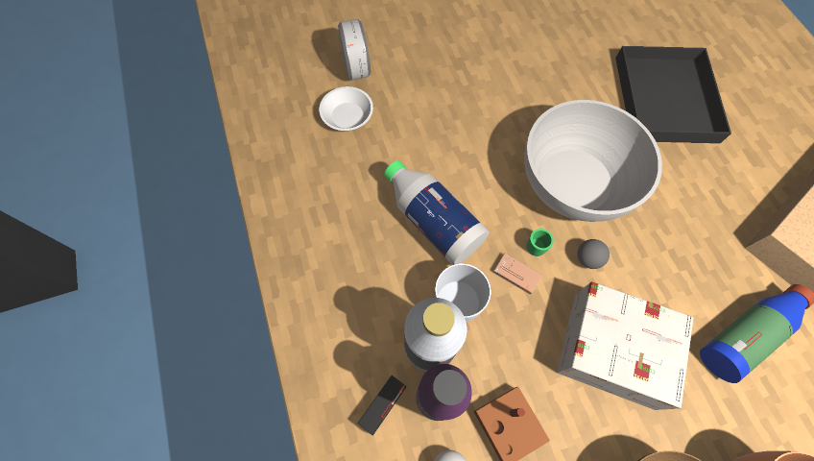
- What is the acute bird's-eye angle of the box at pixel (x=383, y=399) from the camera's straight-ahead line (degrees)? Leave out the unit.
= 35
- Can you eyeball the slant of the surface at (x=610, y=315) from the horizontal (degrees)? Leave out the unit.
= 0
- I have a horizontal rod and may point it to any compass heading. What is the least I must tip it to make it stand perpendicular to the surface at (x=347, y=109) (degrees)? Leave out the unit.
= 90
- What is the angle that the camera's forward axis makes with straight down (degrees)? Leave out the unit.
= 23
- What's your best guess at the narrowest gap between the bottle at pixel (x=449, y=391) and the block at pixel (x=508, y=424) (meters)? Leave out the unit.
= 0.02
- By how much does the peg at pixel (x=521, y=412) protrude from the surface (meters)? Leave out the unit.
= 0.04
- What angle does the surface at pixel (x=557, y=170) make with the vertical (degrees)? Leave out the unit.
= 90
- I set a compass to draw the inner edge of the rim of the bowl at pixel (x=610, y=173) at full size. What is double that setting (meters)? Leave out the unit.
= 0.17
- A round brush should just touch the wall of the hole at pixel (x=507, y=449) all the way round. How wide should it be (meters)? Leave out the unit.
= 0.01
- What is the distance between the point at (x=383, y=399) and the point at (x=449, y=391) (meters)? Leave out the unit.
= 0.16
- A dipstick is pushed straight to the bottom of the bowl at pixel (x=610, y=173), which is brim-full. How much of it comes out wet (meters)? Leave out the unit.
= 0.07
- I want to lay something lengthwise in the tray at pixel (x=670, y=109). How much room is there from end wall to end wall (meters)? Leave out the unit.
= 0.16
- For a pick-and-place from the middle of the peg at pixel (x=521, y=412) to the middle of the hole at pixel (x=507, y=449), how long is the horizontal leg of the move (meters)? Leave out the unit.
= 0.04
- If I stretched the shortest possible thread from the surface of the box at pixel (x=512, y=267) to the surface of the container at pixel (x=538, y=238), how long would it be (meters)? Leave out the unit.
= 0.02
